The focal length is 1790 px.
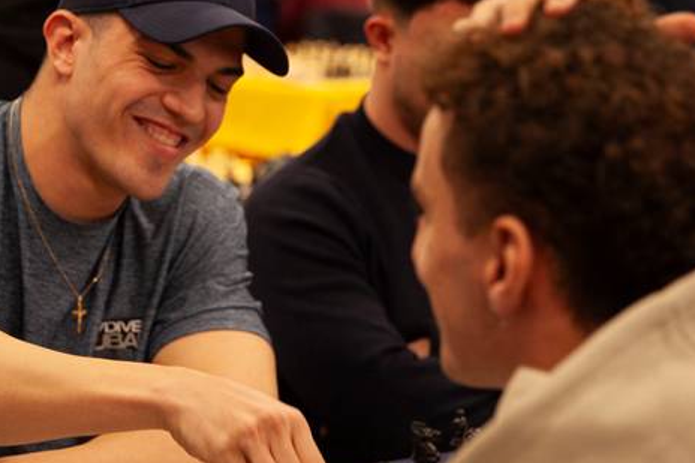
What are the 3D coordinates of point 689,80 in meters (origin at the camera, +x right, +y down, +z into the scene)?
(0.25, -0.11, 1.36)

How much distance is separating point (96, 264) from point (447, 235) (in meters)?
1.19

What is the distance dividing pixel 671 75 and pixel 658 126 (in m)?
0.05

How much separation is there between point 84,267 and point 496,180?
125 centimetres

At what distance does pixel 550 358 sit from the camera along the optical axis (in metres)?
1.40

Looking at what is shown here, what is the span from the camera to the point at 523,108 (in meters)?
1.33

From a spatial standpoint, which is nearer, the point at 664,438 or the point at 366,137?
the point at 664,438

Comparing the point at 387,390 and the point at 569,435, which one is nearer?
the point at 569,435

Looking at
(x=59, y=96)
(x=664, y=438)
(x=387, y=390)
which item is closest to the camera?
(x=664, y=438)

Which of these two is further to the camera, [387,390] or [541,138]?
[387,390]

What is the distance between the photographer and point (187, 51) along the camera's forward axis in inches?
96.4

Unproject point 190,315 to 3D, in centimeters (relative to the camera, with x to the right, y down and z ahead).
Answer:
(-23, 12, 258)

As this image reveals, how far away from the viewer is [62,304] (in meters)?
2.47

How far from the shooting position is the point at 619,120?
1.31 metres

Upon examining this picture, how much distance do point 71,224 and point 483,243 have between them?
121cm

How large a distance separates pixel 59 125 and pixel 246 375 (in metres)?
0.43

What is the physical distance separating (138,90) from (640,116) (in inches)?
48.3

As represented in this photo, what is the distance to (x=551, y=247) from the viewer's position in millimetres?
1348

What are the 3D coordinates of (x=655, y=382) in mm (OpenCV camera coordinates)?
(210, 104, 1241)

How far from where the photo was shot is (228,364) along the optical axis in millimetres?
2497

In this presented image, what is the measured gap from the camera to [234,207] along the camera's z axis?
2.71 m

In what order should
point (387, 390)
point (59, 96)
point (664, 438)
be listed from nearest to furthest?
point (664, 438)
point (59, 96)
point (387, 390)

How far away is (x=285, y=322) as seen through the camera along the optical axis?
3166 mm
